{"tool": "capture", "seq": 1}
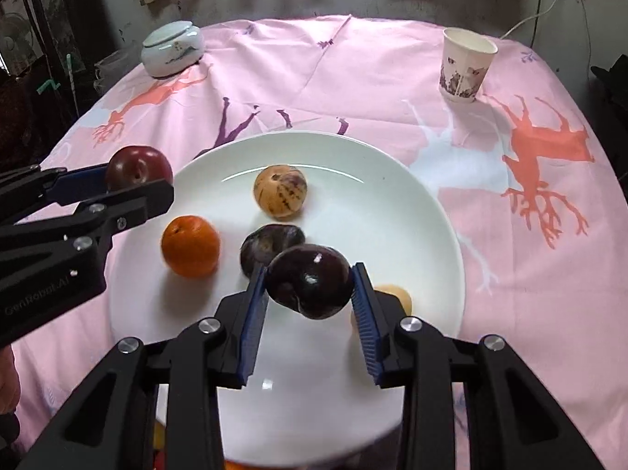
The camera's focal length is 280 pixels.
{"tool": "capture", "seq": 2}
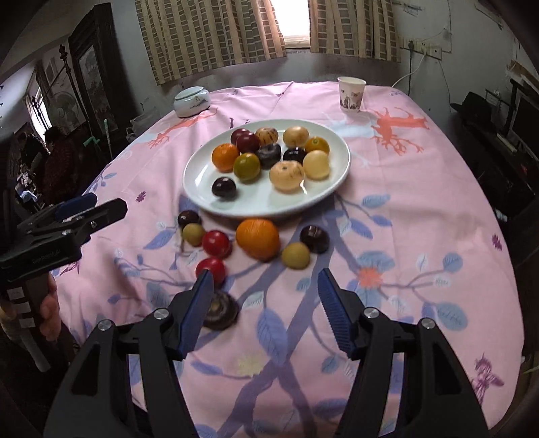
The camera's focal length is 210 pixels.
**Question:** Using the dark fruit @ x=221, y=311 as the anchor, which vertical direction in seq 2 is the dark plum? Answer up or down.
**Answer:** Up.

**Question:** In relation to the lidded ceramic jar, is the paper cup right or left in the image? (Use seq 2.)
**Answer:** Right.

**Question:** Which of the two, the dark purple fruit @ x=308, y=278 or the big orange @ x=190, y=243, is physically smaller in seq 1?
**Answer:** The dark purple fruit.

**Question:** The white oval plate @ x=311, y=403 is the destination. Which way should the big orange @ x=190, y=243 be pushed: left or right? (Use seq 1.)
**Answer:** Right.

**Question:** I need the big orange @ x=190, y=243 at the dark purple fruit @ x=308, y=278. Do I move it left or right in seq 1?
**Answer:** Right.

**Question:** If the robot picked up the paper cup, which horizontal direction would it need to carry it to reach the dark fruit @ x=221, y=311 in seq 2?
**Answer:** Left.

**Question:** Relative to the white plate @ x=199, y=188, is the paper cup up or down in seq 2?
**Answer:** Up.

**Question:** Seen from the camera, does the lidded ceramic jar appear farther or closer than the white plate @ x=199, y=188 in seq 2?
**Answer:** Farther.

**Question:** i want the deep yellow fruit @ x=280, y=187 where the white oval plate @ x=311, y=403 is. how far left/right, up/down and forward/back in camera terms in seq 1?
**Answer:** 2.2 cm to the right, then 13.6 cm down, then 6.5 cm back.

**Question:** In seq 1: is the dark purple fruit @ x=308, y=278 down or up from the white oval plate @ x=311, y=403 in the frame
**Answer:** Up.

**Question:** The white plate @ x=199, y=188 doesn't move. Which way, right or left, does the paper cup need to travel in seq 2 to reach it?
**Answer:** Left.

